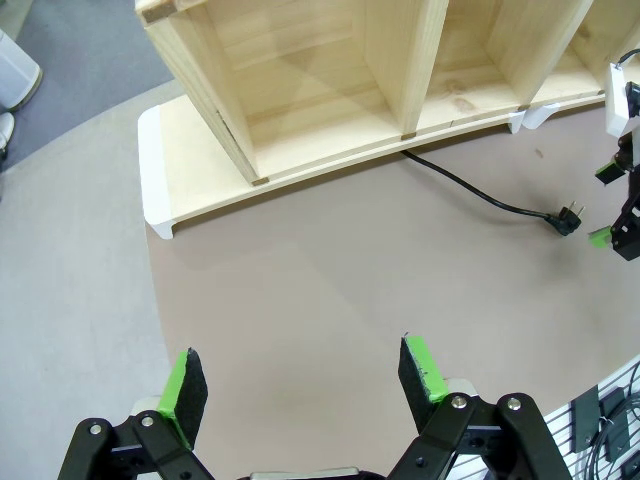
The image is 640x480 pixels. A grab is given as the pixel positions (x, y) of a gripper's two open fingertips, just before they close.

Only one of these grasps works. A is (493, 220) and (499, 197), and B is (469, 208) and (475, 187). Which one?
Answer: A

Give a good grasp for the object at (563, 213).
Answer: [[509, 225], [512, 201]]

